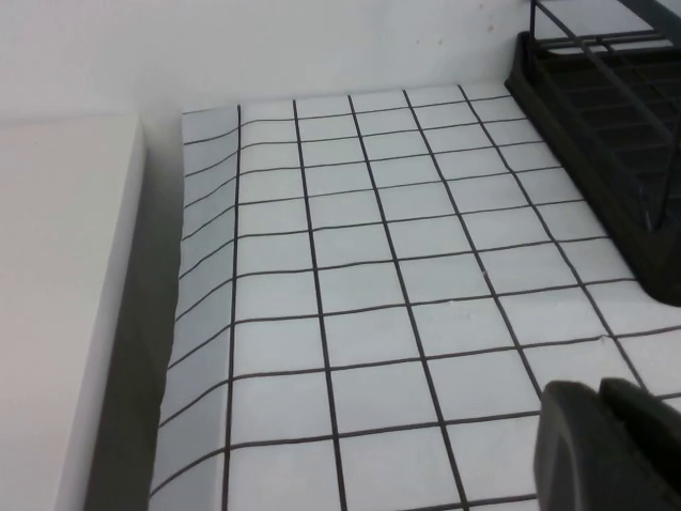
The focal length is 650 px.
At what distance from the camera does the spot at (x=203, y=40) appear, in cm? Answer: 51.1 centimetres
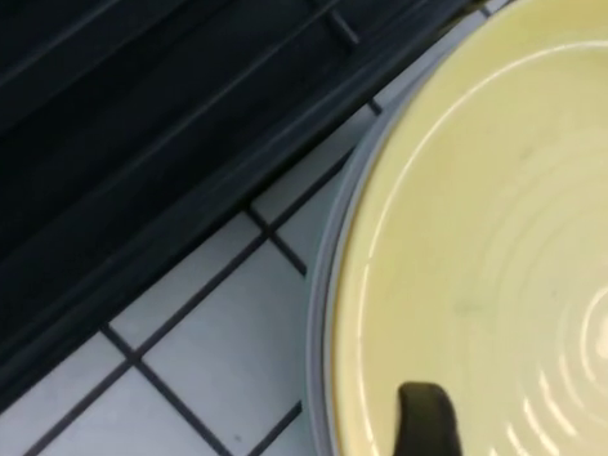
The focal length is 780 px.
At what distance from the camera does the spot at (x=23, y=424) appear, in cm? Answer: 19.6 centimetres
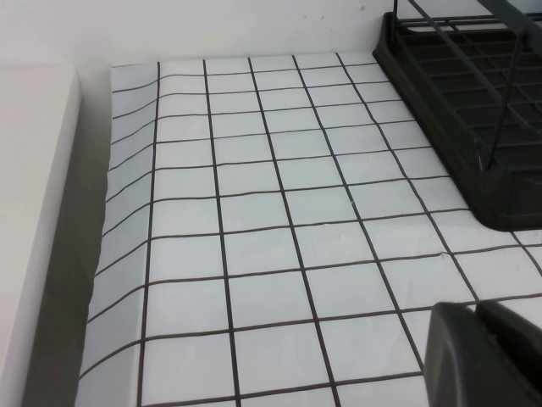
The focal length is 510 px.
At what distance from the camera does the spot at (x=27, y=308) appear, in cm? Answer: 30.1 centimetres
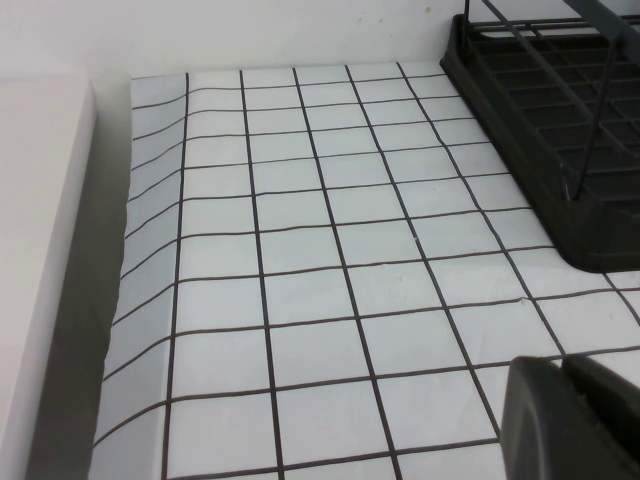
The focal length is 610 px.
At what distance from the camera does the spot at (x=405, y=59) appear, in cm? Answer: 55.0 centimetres
